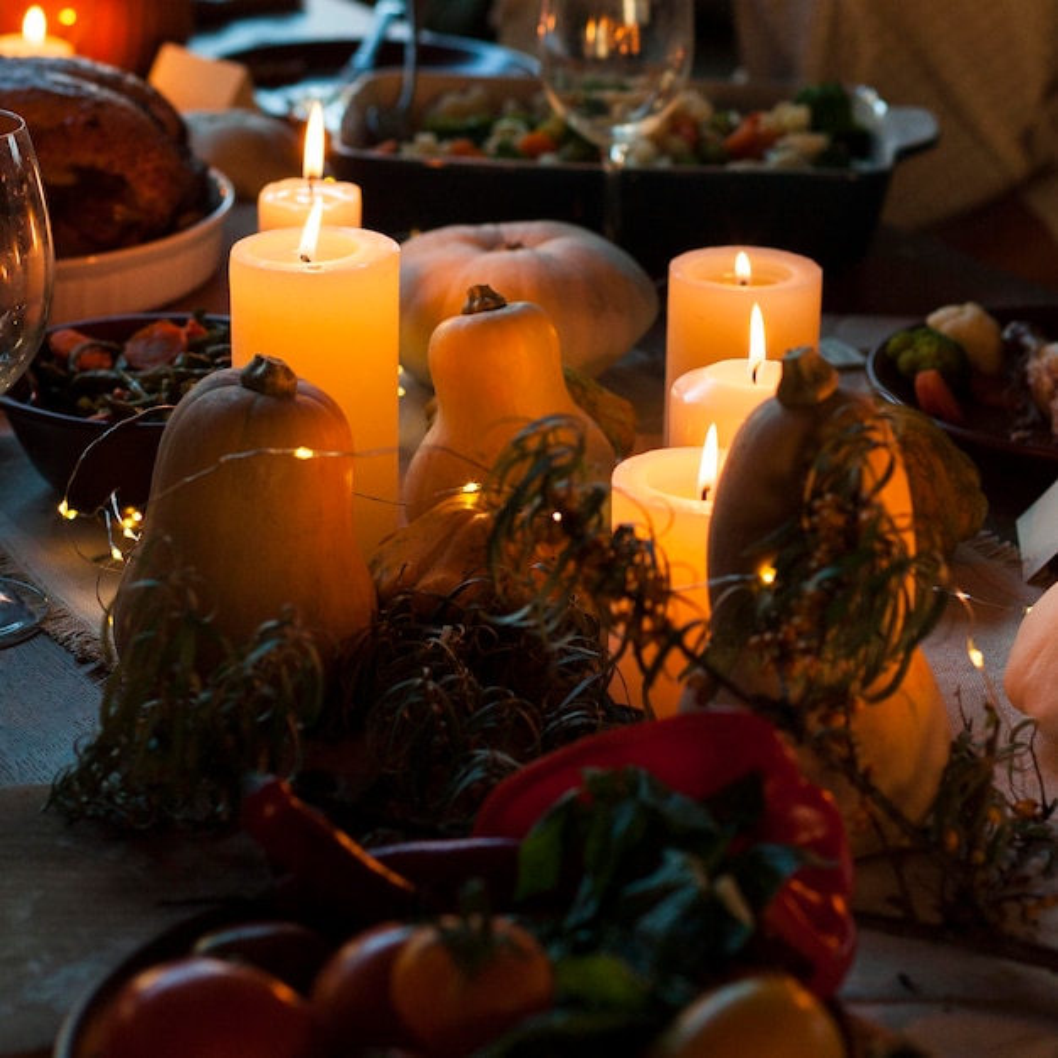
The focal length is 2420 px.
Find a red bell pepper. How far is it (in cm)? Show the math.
Location: (700, 778)
Endpoints: (565, 747), (849, 879)
Size in pixels = sqrt((849 - 565)^2 + (879 - 747)^2) = 313 px
Real size: about 10.7 cm
Distance from the camera = focal length * real size / size in pixels = 2420 * 10.7 / 313 = 82.7 cm
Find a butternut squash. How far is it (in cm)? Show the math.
Location: (254, 509)
Endpoints: (244, 367), (264, 621)
Size in pixels = sqrt((264 - 244)^2 + (621 - 367)^2) = 255 px
Real size: about 10.6 cm
Distance from the camera = focal length * real size / size in pixels = 2420 * 10.6 / 255 = 100.6 cm
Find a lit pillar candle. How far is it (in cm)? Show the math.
Location: (330, 340)
Endpoints: (289, 229), (394, 526)
Size in pixels = sqrt((394 - 289)^2 + (526 - 229)^2) = 315 px
Real size: about 15.3 cm
Distance from the camera = focal length * real size / size in pixels = 2420 * 15.3 / 315 = 117.5 cm
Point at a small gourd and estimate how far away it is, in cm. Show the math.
Location: (747, 546)
Endpoints: (788, 354), (894, 835)
Size in pixels = sqrt((894 - 788)^2 + (835 - 354)^2) = 493 px
Real size: about 18.5 cm
Distance from the camera = focal length * real size / size in pixels = 2420 * 18.5 / 493 = 90.8 cm
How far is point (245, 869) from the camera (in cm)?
92.3
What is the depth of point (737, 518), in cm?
91.1
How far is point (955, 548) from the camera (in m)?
1.259
